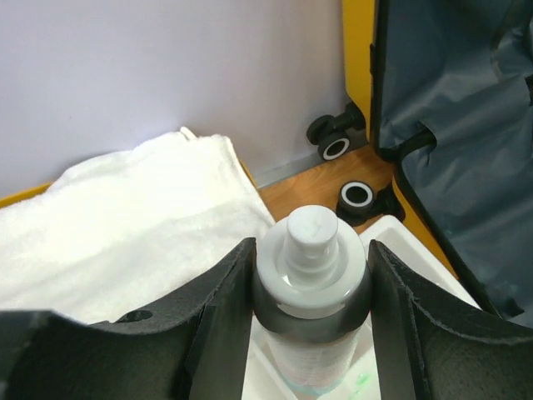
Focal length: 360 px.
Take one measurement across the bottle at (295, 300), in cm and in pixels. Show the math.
Actual span: about 3.8 cm
Endpoints: (253, 300), (370, 300)
Span in the image = 370 - 253 = 117 px
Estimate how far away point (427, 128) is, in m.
0.537
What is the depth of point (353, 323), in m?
0.117
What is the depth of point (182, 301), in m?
0.083
